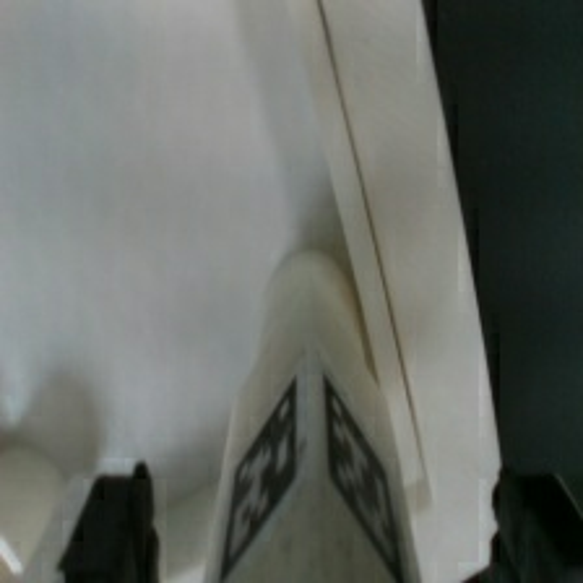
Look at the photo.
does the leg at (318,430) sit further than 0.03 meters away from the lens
yes
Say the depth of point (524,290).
0.139 meters
